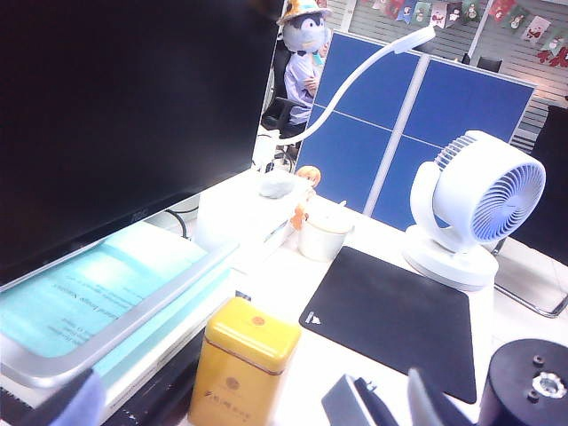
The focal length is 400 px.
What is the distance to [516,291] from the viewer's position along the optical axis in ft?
8.881

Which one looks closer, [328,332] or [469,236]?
[328,332]

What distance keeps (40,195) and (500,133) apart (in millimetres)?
2473

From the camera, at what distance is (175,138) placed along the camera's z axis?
0.429m

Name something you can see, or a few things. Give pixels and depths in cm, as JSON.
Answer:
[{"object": "white fan", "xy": [474, 208], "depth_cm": 75.6}, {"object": "tin", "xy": [244, 358], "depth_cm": 37.4}, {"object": "black mat", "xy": [395, 315], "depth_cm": 69.6}]

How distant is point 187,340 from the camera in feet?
1.510

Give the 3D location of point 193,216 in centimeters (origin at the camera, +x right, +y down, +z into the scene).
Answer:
(-18.8, 0.4, 77.0)

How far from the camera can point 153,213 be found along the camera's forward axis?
1.442ft

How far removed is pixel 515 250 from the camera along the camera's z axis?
10.969 ft

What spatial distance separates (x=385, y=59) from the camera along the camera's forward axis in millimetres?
2476

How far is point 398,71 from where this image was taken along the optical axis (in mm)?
2460

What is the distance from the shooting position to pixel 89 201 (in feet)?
1.128

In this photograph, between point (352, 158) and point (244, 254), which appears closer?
point (244, 254)

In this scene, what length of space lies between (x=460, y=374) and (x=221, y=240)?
42.7 cm

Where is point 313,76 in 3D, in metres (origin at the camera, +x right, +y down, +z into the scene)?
(0.161, -1.002, 2.940)

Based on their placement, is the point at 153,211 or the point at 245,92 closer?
the point at 153,211

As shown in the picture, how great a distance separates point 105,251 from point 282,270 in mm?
327

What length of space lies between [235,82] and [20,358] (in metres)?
0.369
